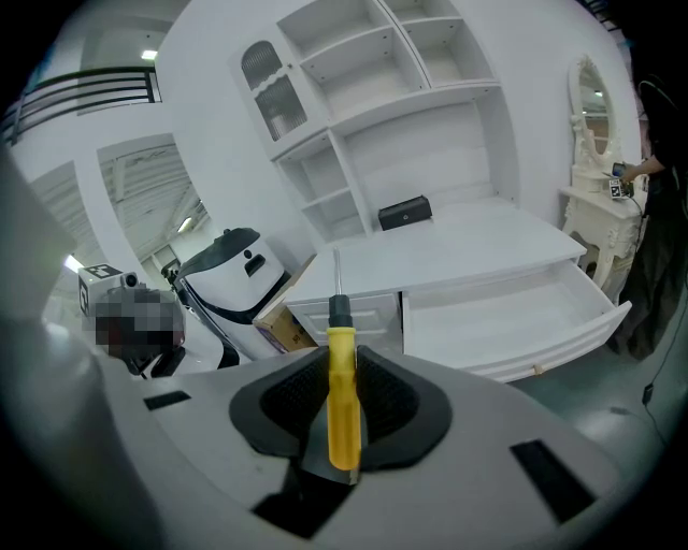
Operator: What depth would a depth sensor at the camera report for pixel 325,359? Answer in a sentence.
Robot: As far as I can tell, pixel 325,359 is 4.0 in from the camera.
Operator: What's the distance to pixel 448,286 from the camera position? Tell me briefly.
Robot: The distance from the camera to pixel 448,286 is 14.1 in.
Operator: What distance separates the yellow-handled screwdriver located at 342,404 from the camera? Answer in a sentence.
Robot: The estimated depth of the yellow-handled screwdriver located at 342,404 from the camera is 3.9 in.
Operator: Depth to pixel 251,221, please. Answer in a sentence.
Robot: From where the picture was taken, pixel 251,221 is about 43.8 in away.
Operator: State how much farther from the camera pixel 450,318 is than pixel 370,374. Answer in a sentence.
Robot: Subtracting the depth of pixel 370,374 from that of pixel 450,318 gives 11.3 in.
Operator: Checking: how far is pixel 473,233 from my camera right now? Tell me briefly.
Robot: Pixel 473,233 appears at a camera distance of 17.7 in.
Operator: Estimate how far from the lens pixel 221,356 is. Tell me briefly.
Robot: The camera depth at pixel 221,356 is 21.9 in.
